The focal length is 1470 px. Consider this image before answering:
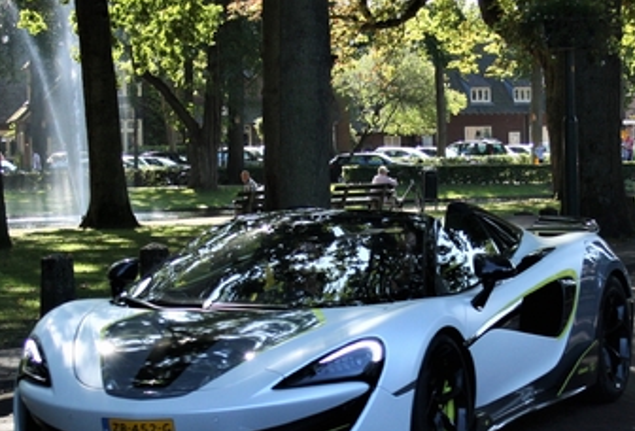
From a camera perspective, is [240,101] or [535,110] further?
[535,110]

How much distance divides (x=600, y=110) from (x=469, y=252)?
1639 cm

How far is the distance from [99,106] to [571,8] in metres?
11.4

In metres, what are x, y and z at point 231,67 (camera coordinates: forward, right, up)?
(59.35, -3.48, 6.01)

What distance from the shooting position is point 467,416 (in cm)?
787

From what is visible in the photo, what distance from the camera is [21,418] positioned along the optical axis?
24.5ft

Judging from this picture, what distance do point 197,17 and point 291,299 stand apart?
1158 inches

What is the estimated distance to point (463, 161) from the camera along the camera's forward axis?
6744cm

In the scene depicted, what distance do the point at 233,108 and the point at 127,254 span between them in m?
39.5

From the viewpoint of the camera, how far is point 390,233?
334 inches

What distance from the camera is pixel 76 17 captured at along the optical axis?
99.4 ft

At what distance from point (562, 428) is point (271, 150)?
15.4 metres

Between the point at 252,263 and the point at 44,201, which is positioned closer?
the point at 252,263

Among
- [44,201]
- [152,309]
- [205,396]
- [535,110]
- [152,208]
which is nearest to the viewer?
[205,396]

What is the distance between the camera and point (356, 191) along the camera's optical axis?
107 ft

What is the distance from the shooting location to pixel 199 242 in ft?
29.1

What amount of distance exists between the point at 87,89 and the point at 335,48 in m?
11.5

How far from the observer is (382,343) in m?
7.26

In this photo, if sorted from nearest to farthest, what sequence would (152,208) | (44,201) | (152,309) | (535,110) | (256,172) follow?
1. (152,309)
2. (152,208)
3. (44,201)
4. (256,172)
5. (535,110)

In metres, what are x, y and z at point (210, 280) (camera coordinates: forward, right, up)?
(8.29, -0.60, -0.37)

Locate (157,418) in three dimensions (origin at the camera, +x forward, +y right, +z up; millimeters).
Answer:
(6817, -743, -946)

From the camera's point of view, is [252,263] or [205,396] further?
[252,263]

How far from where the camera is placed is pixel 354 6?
38.9m
